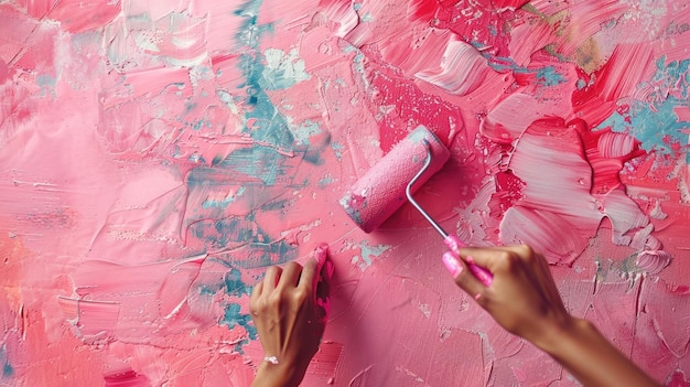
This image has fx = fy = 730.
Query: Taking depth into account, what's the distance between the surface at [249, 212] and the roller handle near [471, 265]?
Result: 28.5cm
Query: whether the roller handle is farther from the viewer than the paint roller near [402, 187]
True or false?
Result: False
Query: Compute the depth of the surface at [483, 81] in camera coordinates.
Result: 79.6cm
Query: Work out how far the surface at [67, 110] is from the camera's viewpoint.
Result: 84.8cm
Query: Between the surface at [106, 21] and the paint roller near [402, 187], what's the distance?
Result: 39.6cm
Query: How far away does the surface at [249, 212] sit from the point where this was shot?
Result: 82.6cm
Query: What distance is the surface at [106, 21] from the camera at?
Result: 84.4cm
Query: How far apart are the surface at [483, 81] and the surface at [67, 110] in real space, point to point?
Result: 47.8cm
